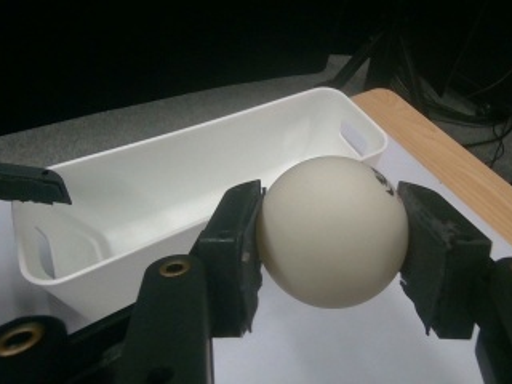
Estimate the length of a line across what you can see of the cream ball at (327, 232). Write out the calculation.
Actual size ≈ 3.7 cm
Opposite edges: (260, 232), (407, 232)
Size in pixels = 407 - 260 = 147 px
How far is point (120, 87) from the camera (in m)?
1.154
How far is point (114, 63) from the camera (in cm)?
108.8
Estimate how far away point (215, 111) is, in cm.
146.8
